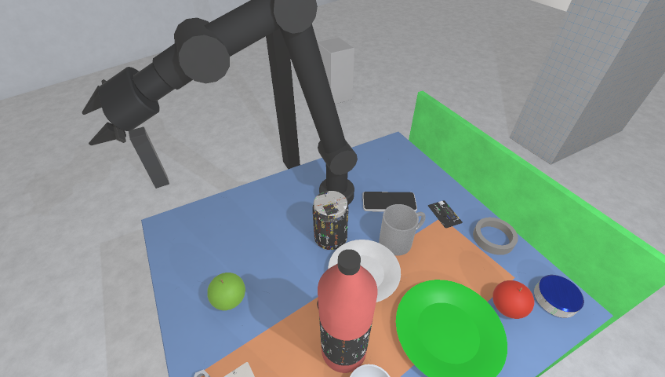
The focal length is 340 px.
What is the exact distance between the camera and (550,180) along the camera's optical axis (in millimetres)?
808

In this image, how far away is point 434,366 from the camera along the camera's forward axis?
2.038 feet

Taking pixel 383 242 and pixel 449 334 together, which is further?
pixel 383 242

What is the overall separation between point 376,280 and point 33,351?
1471 millimetres

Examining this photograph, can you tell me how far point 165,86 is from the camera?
0.53 m

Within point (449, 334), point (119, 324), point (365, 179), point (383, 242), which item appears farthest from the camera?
point (119, 324)

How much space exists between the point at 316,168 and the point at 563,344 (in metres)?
0.73

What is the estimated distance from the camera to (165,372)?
4.168ft

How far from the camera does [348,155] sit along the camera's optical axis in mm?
802

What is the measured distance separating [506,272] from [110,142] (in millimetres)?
2500

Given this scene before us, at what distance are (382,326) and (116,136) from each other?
1.951 feet

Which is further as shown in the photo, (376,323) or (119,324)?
(119,324)

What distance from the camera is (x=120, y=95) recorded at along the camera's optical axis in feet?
1.71

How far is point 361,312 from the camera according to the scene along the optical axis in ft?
1.51

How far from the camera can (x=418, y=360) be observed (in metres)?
0.62

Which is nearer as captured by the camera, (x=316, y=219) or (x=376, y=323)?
(x=376, y=323)

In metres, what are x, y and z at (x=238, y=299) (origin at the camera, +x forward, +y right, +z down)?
(0.682, -0.192, 0.226)

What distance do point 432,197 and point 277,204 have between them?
43.5cm

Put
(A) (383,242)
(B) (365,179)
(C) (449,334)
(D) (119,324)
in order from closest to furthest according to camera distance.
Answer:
(C) (449,334), (A) (383,242), (B) (365,179), (D) (119,324)

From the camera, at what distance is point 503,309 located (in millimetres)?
670

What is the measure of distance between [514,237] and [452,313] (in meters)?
0.27

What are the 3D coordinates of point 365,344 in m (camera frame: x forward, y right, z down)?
(0.569, 0.057, 0.264)

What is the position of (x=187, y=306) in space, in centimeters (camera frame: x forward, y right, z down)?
(71.6, -30.9, 25.2)
